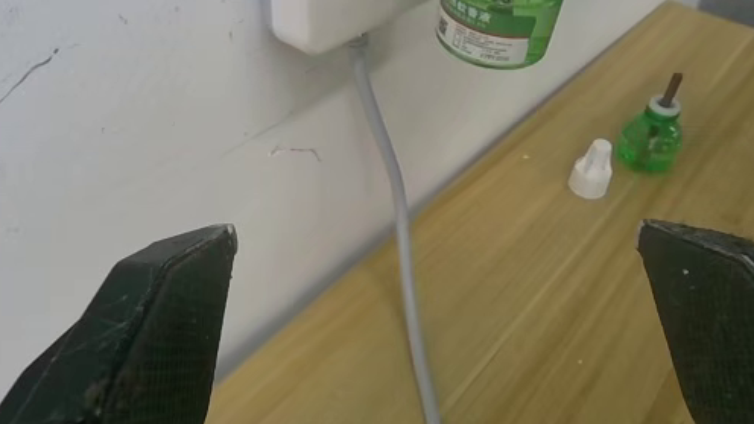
Input: If pixel size alone were used to judge real size, would that method underestimate or overestimate the green bottle at [497, 20] relative to the small white cap at [592, 175]?
Output: overestimate
Input: Would a camera move just long enough to touch the green bottle at [497, 20] be too short to touch the small white cap at [592, 175]?
Output: yes
